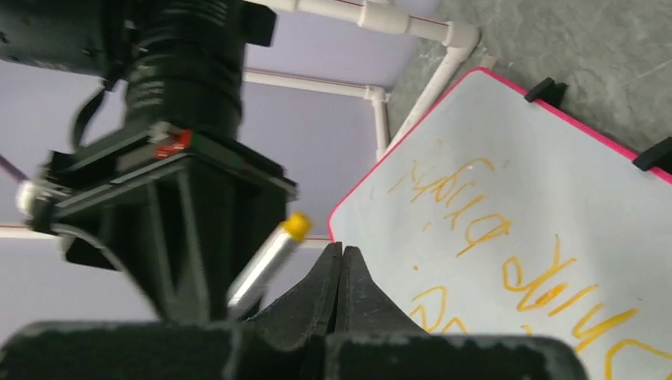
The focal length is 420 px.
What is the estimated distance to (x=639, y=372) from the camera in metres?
0.231

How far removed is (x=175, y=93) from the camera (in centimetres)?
20.2

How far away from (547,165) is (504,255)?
9.2 centimetres

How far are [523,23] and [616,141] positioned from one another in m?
0.213

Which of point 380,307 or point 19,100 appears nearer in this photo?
point 380,307

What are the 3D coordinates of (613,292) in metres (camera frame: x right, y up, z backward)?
(0.187, -0.069, -0.266)

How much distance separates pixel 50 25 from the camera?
20.9 centimetres

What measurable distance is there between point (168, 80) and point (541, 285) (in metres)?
0.288

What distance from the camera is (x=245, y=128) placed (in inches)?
34.76

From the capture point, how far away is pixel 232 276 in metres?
0.165

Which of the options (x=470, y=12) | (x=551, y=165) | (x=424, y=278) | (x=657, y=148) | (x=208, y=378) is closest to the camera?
(x=208, y=378)

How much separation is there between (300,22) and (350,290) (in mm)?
815

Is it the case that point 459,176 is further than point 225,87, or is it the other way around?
point 459,176

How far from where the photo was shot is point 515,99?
445 millimetres

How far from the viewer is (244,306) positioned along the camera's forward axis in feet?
0.529

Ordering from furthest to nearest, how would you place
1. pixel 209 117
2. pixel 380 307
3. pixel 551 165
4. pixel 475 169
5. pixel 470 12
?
1. pixel 470 12
2. pixel 475 169
3. pixel 551 165
4. pixel 209 117
5. pixel 380 307

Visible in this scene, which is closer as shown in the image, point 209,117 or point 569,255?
point 209,117

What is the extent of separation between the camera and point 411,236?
1.487ft

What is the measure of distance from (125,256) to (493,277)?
28.0cm

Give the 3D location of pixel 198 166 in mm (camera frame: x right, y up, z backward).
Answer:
(-53, 9, -164)

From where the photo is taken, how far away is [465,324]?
342 millimetres

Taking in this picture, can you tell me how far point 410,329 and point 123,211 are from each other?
0.531 ft

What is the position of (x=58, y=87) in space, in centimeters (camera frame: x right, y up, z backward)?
(-52.5, 19.4, -83.0)
